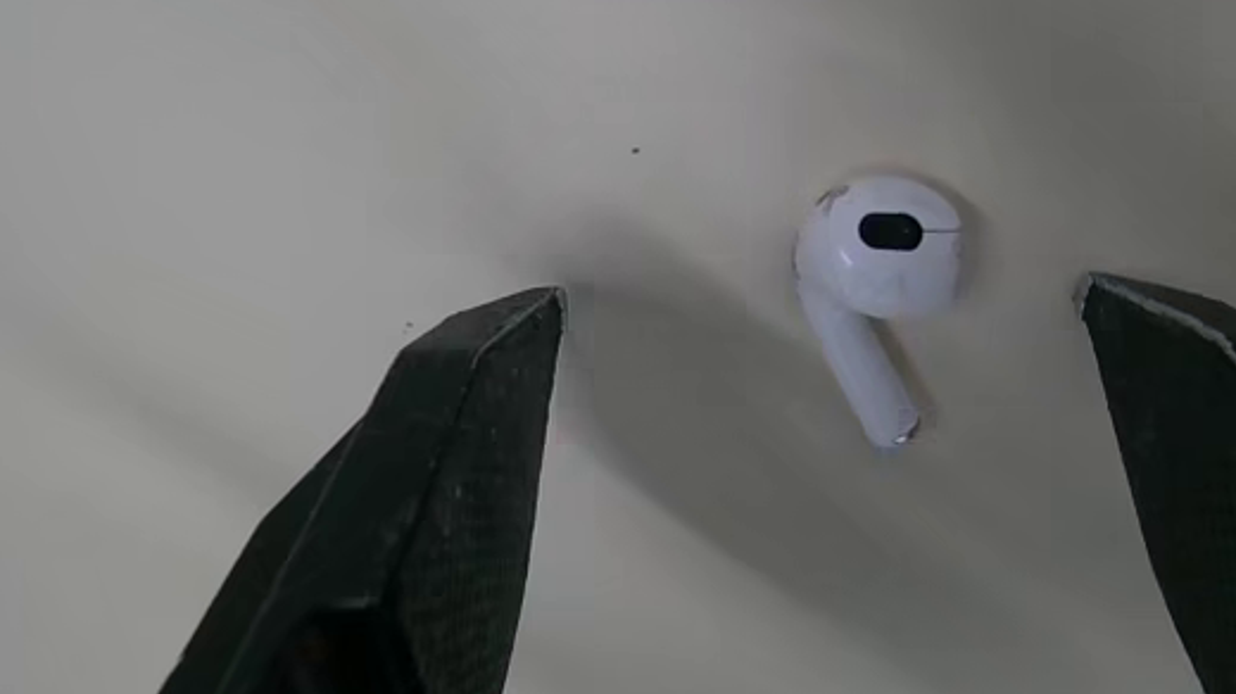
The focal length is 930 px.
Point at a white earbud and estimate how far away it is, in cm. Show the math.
Pixel: (873, 269)
Endpoints: (841, 386), (905, 174)
Size in pixels = √((905 - 841)² + (386 - 174)²) = 221 px
Physical size ≈ 2.5 cm
Distance = focal length · physical size / size in pixels = 930 · 2.5 / 221 = 10.5 cm
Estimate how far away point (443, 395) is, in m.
0.07
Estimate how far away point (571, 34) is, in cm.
9.7
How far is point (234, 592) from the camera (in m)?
0.06
